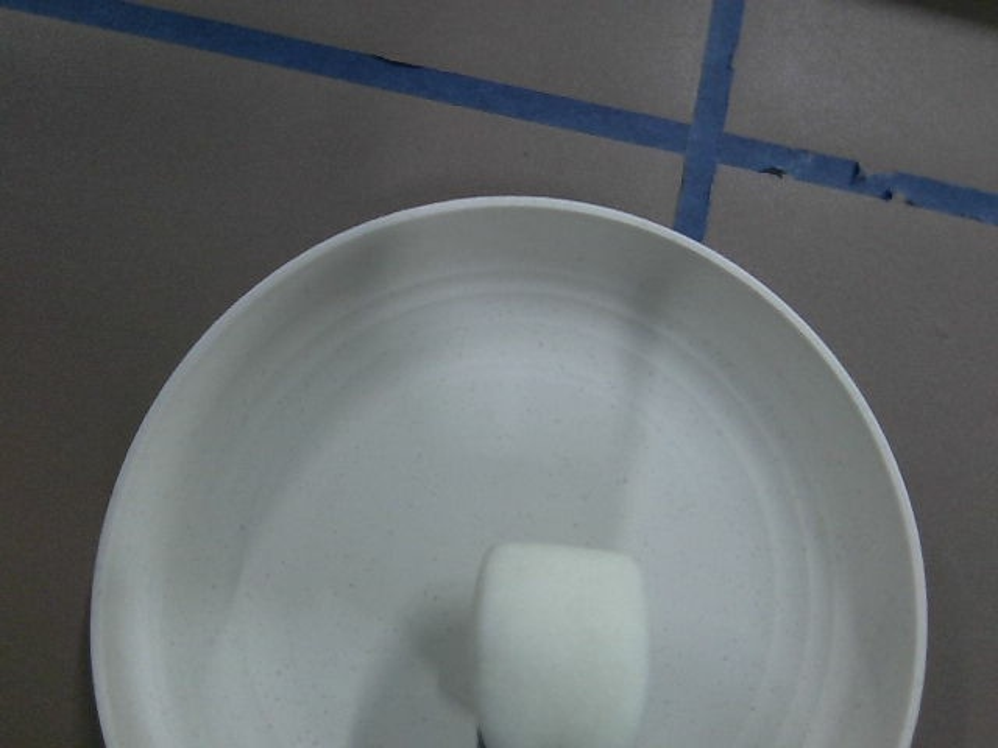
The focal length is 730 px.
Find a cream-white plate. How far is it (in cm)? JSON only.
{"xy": [470, 374], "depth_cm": 20.3}
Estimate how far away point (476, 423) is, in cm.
20.2
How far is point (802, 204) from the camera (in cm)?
21.8
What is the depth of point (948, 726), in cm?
20.1
